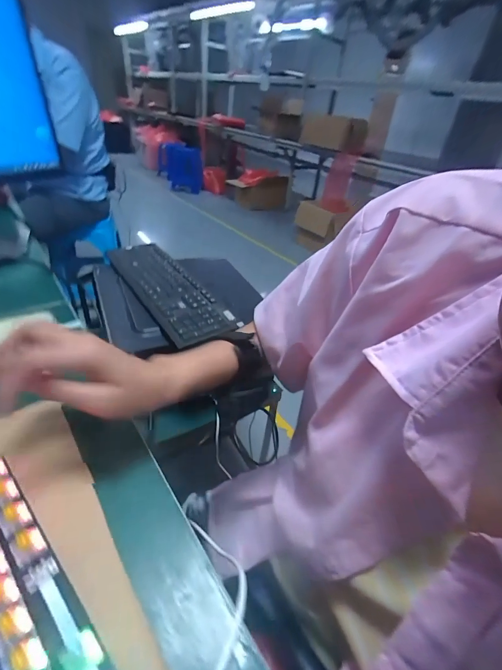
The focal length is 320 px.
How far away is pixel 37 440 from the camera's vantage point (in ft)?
0.879

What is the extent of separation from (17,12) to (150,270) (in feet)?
1.431

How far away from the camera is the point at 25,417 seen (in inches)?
10.87

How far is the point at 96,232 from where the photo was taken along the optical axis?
1.602m

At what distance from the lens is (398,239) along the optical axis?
0.203 m

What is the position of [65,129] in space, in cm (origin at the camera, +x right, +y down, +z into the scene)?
(-74.2, -81.9, 127.3)

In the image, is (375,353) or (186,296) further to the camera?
(186,296)

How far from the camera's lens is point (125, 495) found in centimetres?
24.3

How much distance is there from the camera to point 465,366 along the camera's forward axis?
0.511 feet

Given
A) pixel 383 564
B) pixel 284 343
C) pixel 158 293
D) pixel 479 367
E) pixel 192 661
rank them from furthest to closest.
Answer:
pixel 158 293
pixel 284 343
pixel 383 564
pixel 192 661
pixel 479 367

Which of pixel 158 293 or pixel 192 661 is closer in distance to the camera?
pixel 192 661

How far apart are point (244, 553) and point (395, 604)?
24.0 cm

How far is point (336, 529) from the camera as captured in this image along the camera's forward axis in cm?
23.9

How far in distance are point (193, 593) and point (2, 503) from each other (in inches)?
5.61

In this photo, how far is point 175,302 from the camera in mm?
640

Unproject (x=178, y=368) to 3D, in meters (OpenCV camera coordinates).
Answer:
(-0.066, 0.031, 0.290)

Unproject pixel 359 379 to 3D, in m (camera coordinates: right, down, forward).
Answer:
(0.081, 0.034, 0.239)

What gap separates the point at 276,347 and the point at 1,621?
270mm

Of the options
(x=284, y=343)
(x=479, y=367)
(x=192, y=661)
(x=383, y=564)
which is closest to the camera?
(x=479, y=367)

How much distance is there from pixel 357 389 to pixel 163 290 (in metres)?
0.520

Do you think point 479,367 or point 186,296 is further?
point 186,296

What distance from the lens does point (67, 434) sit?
0.894 ft

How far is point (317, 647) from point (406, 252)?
36.7cm
